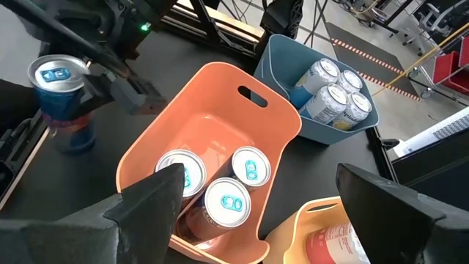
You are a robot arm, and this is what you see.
Camera depth of the silver-topped soda can seen at (x=323, y=108) relative to the blue can seen at (x=56, y=70): farther.
The silver-topped soda can seen at (x=323, y=108) is, relative to the gripper in this image, on the right.
If the robot picked up the silver-topped soda can seen at (x=323, y=108), it would carry it to the blue can seen at (x=56, y=70) by moving it to the left in the frame.
The vertical direction in the image that takes the gripper toward the blue can seen at (x=56, y=70) is up.
